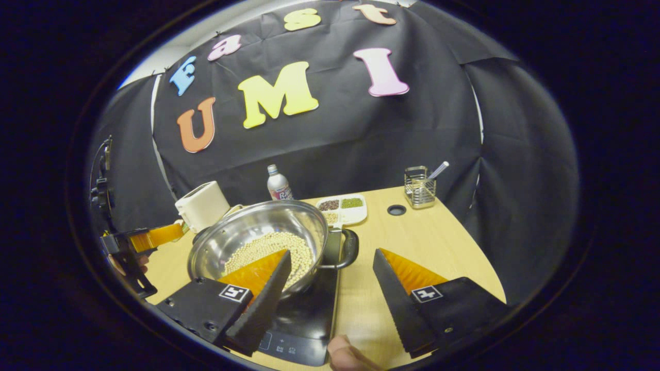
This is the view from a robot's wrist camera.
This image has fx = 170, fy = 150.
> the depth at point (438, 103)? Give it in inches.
18.9 inches.
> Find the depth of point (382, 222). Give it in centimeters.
39.0 centimeters.
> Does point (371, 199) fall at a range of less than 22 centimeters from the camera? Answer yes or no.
No.
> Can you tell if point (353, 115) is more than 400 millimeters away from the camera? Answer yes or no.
Yes.
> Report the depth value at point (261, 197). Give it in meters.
0.780 meters.
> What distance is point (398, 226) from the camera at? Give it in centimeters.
36.1 centimeters.
